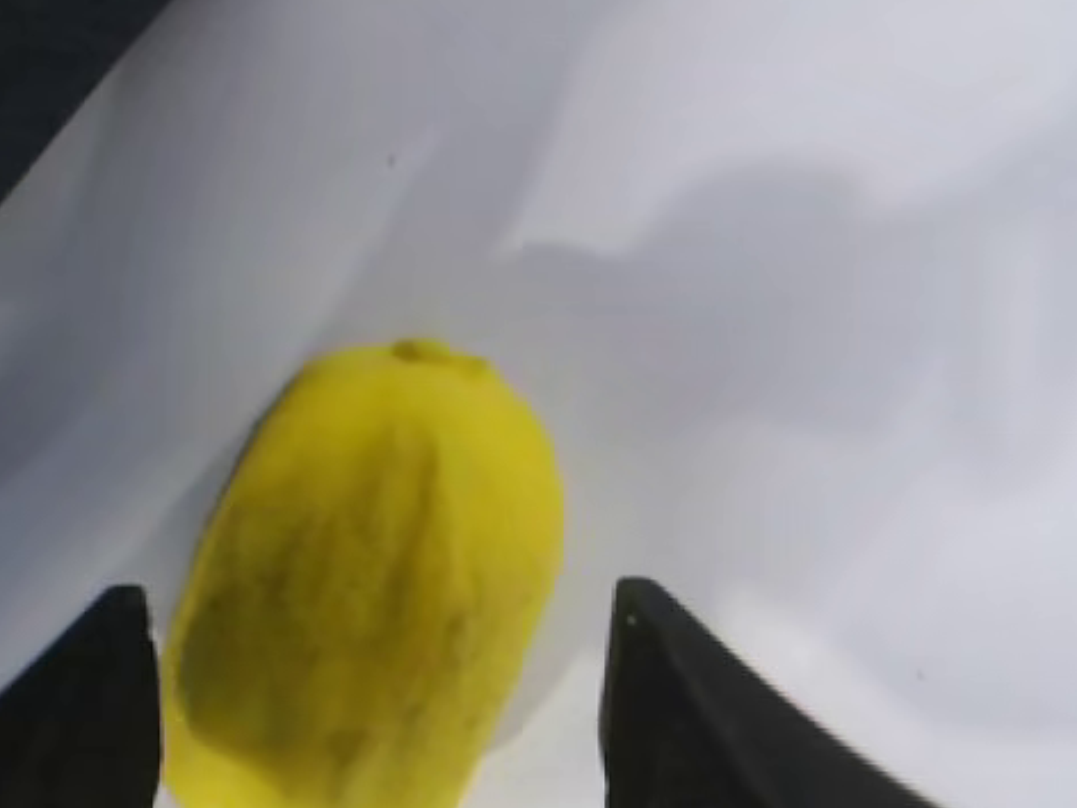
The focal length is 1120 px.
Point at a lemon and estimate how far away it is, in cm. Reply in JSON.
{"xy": [370, 601], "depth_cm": 11.9}
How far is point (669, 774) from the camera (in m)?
0.10
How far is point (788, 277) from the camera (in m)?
0.16
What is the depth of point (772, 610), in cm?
15.0
